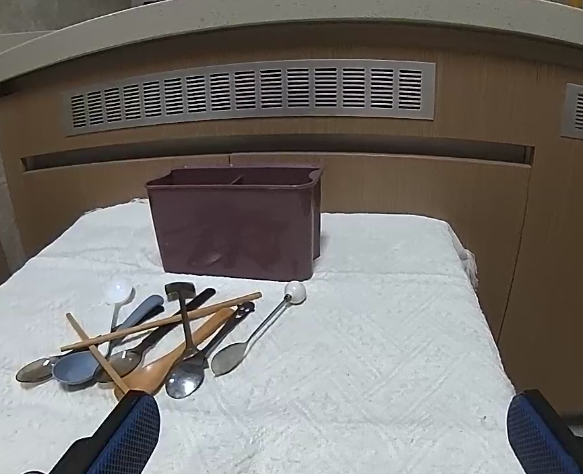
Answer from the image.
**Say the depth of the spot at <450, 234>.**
Approximately 533 millimetres

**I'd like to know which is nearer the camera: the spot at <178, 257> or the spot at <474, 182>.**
The spot at <178, 257>

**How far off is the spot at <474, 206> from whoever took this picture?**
Approximately 552 millimetres

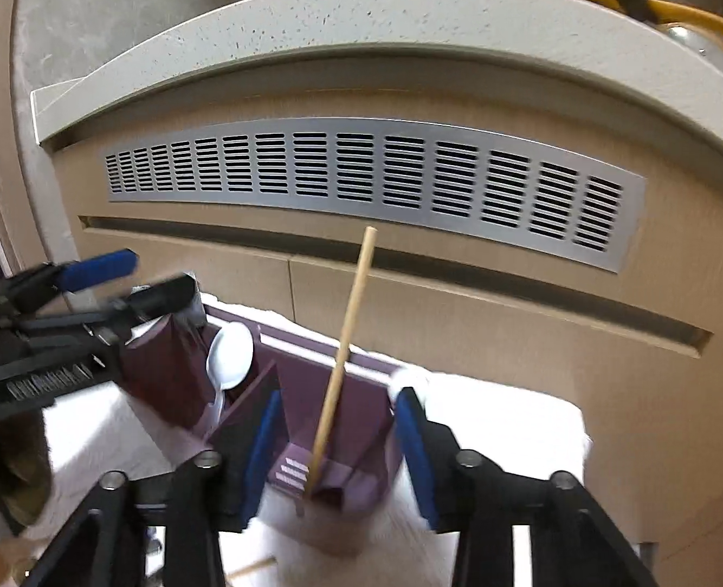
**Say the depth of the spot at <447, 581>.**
Approximately 151 millimetres

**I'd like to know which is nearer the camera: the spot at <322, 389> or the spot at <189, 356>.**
The spot at <322, 389>

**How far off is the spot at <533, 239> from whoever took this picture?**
Approximately 221 millimetres

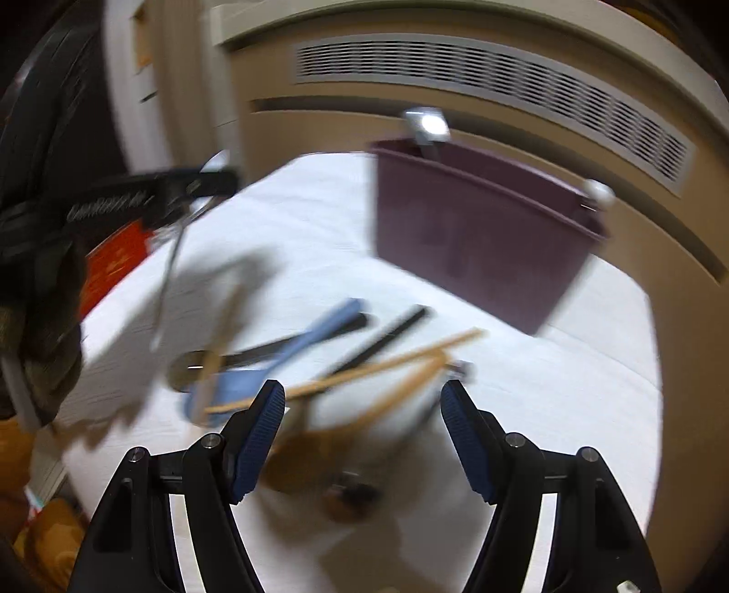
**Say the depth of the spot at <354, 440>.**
Approximately 154 millimetres

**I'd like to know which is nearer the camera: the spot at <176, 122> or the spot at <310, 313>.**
The spot at <310, 313>

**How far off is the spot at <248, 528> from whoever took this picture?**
Approximately 114 millimetres

